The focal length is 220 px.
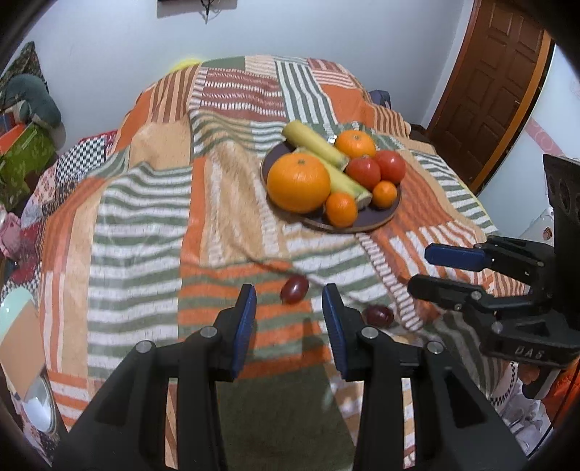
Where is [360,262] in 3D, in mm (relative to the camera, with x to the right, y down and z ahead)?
(69, 29, 213)

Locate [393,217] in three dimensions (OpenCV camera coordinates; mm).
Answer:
(131, -21, 261)

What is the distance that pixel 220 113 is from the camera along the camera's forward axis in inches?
13.42

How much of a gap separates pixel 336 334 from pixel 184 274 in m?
0.160

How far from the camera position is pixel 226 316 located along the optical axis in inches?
3.52

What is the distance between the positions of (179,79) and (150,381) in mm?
524

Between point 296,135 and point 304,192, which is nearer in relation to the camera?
point 304,192

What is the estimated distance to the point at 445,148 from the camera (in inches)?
65.49

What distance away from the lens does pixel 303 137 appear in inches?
11.51

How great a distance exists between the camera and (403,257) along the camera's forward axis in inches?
8.76

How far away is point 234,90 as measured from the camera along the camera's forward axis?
375mm

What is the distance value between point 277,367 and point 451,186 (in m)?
0.411

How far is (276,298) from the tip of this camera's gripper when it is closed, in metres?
0.062

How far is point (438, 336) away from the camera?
152mm

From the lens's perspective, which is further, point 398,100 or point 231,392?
point 398,100

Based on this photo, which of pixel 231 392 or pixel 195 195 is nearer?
pixel 231 392

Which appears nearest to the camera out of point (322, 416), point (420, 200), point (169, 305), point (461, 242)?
point (322, 416)

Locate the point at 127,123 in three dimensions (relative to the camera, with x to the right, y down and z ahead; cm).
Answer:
(-37.1, -25.2, 35.9)

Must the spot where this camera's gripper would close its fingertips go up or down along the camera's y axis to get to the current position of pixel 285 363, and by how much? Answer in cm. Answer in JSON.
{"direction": "down", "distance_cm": 6.4}

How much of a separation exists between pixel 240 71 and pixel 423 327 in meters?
0.574

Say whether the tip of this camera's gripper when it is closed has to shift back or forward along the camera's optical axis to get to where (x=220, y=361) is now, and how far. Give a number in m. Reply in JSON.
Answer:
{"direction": "back", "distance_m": 0.064}

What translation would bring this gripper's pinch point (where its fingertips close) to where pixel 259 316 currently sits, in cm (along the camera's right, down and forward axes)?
(-2.5, 3.4, 4.5)

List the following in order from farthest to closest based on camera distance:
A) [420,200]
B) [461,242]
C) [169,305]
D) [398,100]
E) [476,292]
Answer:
[398,100]
[420,200]
[461,242]
[169,305]
[476,292]

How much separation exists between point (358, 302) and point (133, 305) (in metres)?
0.212

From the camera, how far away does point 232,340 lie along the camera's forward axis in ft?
0.247

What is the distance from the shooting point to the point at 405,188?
29.6cm

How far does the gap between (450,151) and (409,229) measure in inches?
82.47
